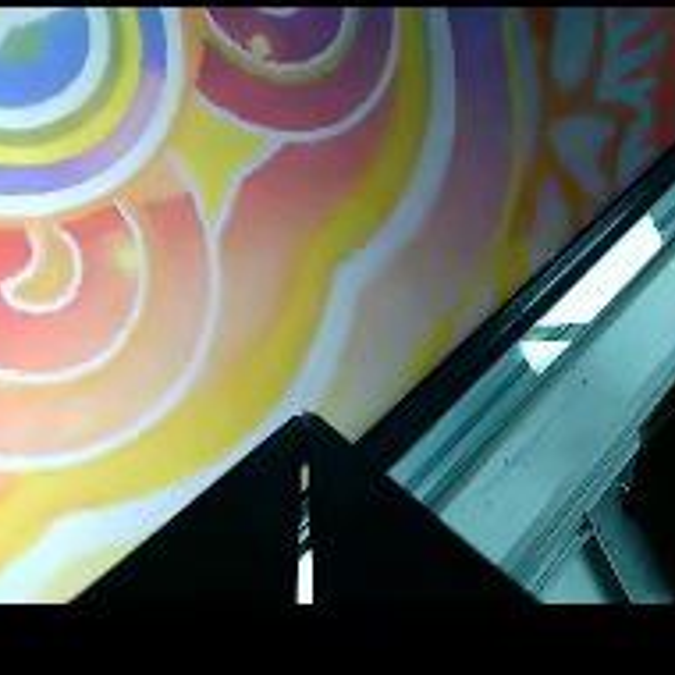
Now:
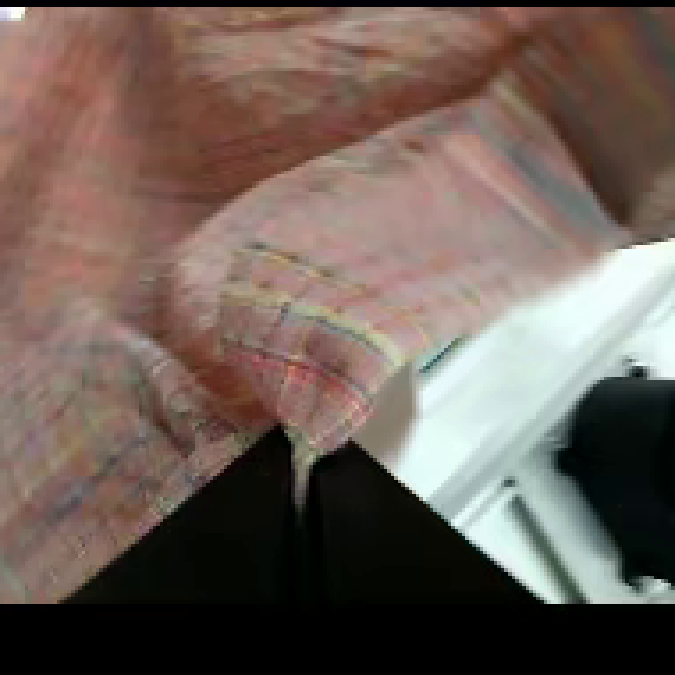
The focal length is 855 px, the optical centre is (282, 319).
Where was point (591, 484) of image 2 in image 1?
[654, 525]
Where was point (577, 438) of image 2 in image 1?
[640, 482]
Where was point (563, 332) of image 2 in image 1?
[623, 381]
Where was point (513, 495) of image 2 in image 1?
[589, 538]
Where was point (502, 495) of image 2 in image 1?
[581, 538]
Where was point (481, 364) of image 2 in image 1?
[559, 414]
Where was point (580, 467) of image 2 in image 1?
[644, 509]
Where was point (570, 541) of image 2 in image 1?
[636, 580]
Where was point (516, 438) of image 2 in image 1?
[590, 484]
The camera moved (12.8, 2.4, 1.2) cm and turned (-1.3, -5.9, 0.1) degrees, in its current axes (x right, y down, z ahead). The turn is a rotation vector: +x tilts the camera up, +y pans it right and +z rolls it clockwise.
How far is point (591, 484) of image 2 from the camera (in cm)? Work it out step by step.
Same point in image 1: (654, 525)
Lens distortion: small
Corrected for the turn = (654, 525) rotated by (1.3, 5.9, -0.1) degrees = (762, 514)
Shift in x = 762 - 591 = 171 px
Pixels from centre = 762 - 282 = 480 px
Depth = (focal length * move right - pixels from centre * move ahead) / shift = (855 * 12.8 - 480 * 1.2) / 171 = (10944 - 576) / 171 = 10368 / 171 = 60.6 cm
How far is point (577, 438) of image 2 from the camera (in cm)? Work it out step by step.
Same point in image 1: (640, 482)
Lens distortion: small
Corrected for the turn = (640, 482) rotated by (1.3, 5.9, -0.1) degrees = (747, 469)
Shift in x = 747 - 577 = 170 px
Pixels from centre = 747 - 282 = 465 px
Depth = (focal length * move right - pixels from centre * move ahead) / shift = (855 * 12.8 - 465 * 1.2) / 170 = (10944 - 558) / 170 = 10386 / 170 = 61.1 cm
